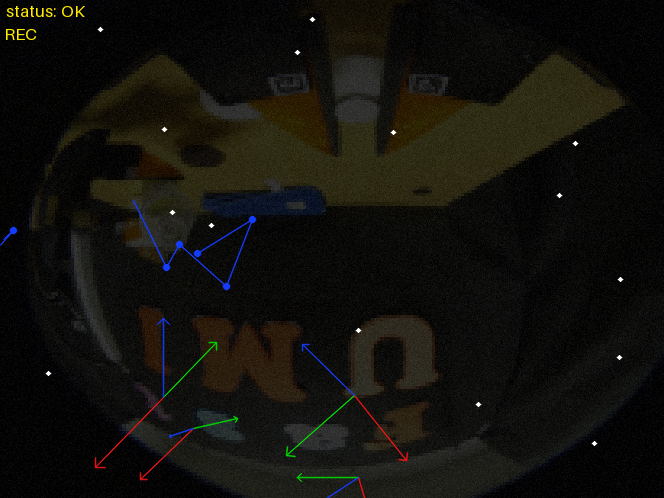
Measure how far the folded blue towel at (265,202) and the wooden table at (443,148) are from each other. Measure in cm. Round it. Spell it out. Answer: Forty-six centimetres
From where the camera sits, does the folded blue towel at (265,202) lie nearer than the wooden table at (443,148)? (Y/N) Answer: N
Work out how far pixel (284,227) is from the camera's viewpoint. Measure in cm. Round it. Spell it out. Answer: Sixty-six centimetres
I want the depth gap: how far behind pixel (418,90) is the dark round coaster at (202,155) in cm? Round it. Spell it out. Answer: Twenty-eight centimetres
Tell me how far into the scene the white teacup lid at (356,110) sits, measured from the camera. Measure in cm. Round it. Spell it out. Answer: Nine centimetres
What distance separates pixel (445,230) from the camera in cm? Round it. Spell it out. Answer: Sixty-four centimetres
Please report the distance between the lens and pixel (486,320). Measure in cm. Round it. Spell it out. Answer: Fifty-four centimetres
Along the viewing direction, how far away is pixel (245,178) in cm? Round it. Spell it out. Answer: Forty-seven centimetres
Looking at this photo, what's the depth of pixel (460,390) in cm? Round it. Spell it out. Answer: Fifty-one centimetres
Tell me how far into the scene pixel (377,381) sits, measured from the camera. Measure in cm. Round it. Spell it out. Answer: Fifty-five centimetres
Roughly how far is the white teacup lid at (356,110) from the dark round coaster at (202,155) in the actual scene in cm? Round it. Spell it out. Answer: Thirty-eight centimetres
